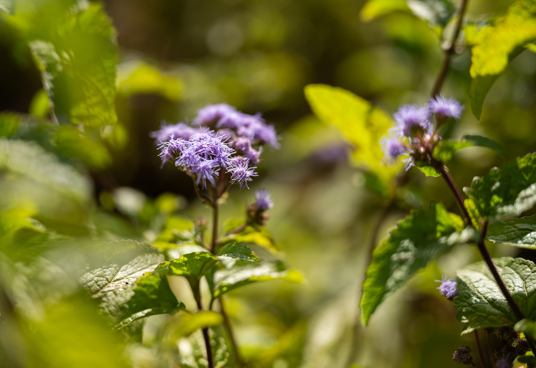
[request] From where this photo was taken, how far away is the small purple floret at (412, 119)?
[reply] Around 129 mm.
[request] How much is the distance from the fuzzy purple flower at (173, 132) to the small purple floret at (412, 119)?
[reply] Just about 76 mm.
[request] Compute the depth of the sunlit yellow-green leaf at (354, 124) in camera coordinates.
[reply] I'd say 170 mm.
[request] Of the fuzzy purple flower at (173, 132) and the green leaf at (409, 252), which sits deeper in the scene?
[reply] Farther: the fuzzy purple flower
